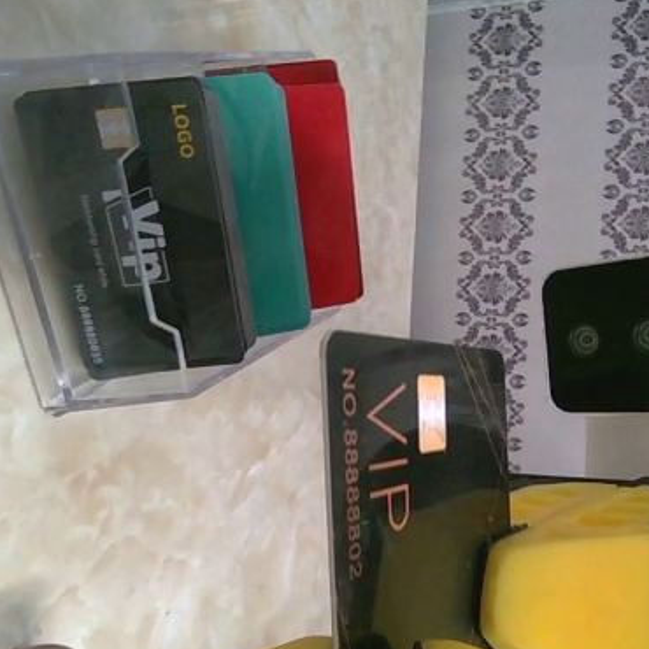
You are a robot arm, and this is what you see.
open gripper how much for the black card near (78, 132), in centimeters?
roughly 5.8 centimeters
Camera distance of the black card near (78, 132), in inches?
I'd estimate 8.0 inches.
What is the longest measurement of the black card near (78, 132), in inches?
That's around 3.4 inches.
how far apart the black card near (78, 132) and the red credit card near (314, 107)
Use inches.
My estimate is 3.2 inches.
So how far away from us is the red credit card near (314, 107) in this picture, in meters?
Approximately 0.245 meters.
